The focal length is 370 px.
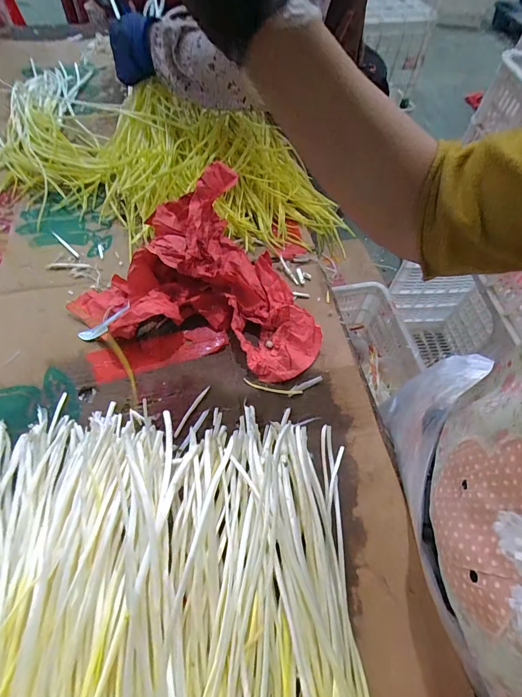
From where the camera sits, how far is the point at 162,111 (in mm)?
572

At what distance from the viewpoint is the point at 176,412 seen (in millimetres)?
406

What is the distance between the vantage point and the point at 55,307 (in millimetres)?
473

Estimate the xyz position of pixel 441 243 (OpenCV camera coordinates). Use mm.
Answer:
(137, -80, 277)

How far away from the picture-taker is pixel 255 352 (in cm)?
43.7

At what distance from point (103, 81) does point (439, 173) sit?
829 millimetres

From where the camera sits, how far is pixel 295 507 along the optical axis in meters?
0.338

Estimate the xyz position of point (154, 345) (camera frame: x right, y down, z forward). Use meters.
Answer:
(-0.132, -0.004, 0.450)

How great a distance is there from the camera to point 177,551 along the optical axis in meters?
0.325

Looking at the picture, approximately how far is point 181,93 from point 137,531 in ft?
1.895

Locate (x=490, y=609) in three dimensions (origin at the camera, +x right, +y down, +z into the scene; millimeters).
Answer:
(135, 154, 216)

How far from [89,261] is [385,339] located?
1.026 meters

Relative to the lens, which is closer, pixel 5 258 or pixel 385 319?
pixel 5 258

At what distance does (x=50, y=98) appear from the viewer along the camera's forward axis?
68.1cm

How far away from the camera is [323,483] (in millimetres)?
369

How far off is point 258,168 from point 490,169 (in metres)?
0.392

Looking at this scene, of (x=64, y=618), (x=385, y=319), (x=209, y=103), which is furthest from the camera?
(x=385, y=319)

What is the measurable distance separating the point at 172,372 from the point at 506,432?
0.330 m

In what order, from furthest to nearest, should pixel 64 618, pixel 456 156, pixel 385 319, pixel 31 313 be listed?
pixel 385 319 → pixel 31 313 → pixel 64 618 → pixel 456 156

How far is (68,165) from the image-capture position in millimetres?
582

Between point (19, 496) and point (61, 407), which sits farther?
point (61, 407)

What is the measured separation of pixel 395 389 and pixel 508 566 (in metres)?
1.060

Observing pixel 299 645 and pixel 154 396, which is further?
pixel 154 396
